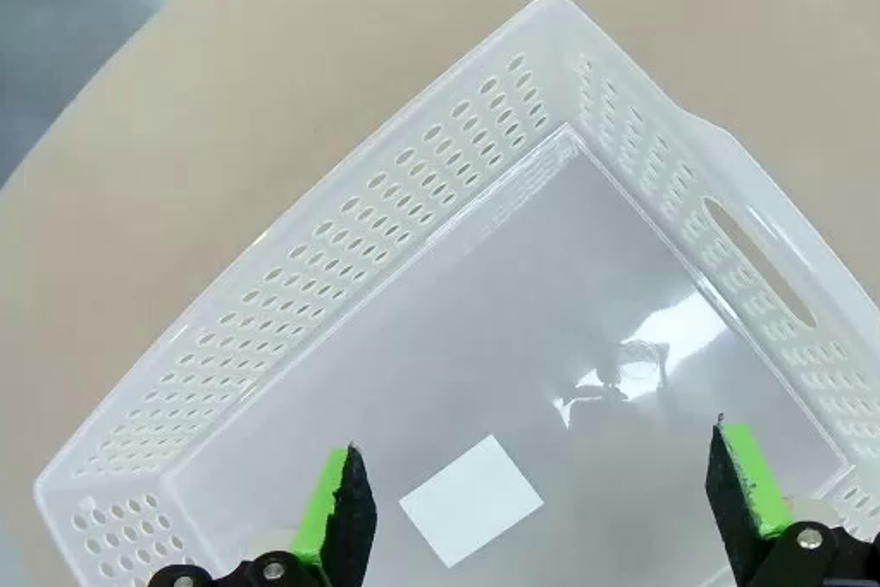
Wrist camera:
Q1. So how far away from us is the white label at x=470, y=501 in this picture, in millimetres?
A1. Maybe 243 millimetres.

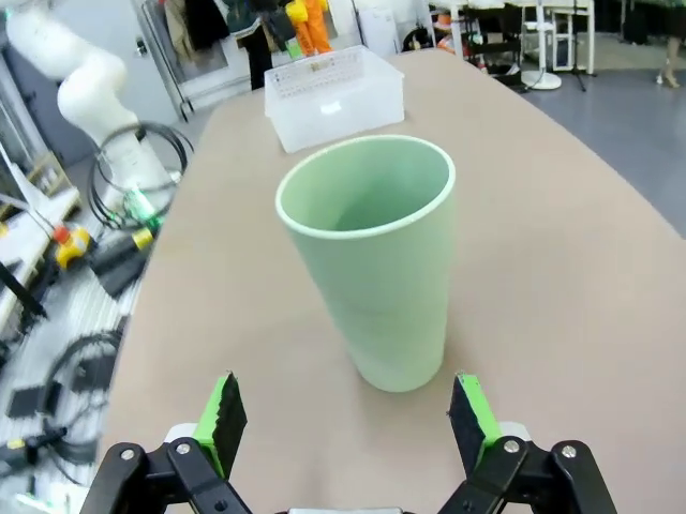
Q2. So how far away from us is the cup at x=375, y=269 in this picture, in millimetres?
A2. Maybe 168 millimetres.

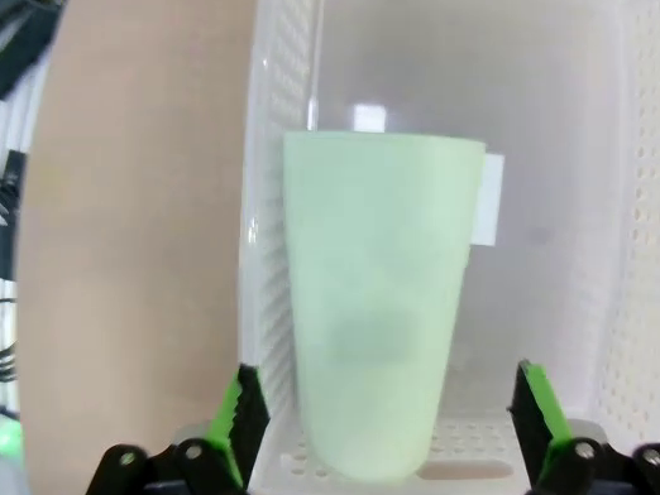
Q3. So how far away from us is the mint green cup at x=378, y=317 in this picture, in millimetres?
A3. Maybe 169 millimetres.

